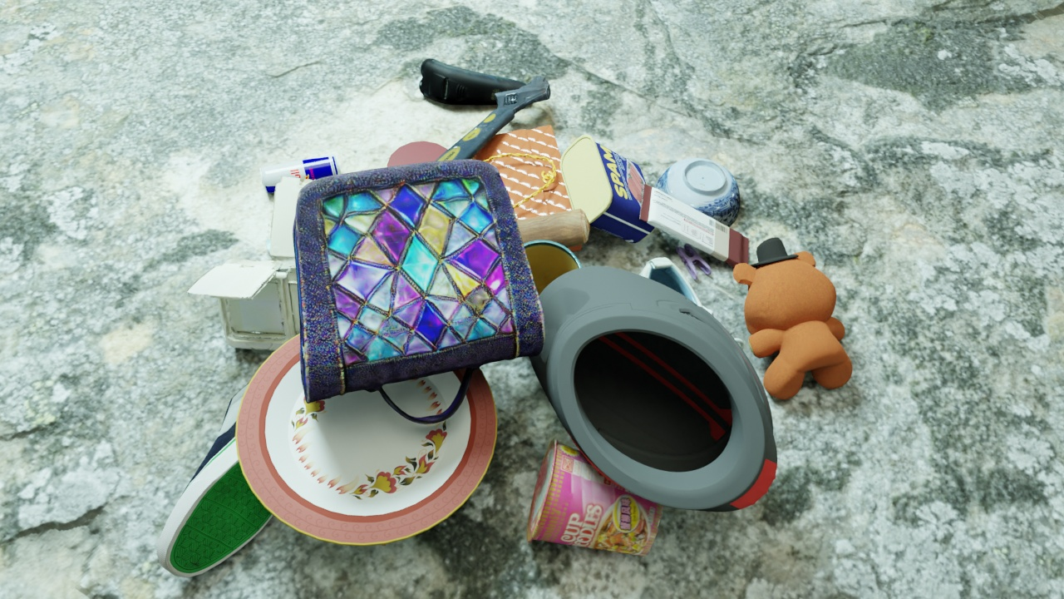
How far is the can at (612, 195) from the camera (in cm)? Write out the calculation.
Endpoints: (562, 174), (653, 228)
Physical size ≈ 12.8 cm
Size in pixels = √((653 − 562)² + (228 − 174)²) = 106 px
Focal length ≈ 760 px
Depth = focal length × physical size ÷ size in pixels = 760 × 12.8 ÷ 106 = 91.8 cm
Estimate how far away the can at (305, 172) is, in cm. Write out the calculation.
Endpoints: (262, 182), (336, 160)
Physical size ≈ 9.6 cm
Size in pixels = √((336 − 262)² + (182 − 160)²) = 77 px
Depth = focal length × physical size ÷ size in pixels = 760 × 9.6 ÷ 77 = 94.8 cm
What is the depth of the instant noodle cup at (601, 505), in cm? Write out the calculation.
Endpoints: (535, 489), (660, 518)
Physical size ≈ 11.9 cm
Size in pixels = √((660 − 535)² + (518 − 489)²) = 128 px
Depth = focal length × physical size ÷ size in pixels = 760 × 11.9 ÷ 128 = 70.7 cm
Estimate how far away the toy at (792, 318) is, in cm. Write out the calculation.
Endpoints: (765, 239), (800, 389)
Physical size ≈ 16.8 cm
Size in pixels = √((800 − 765)² + (389 − 239)²) = 154 px
Depth = focal length × physical size ÷ size in pixels = 760 × 16.8 ÷ 154 = 82.9 cm
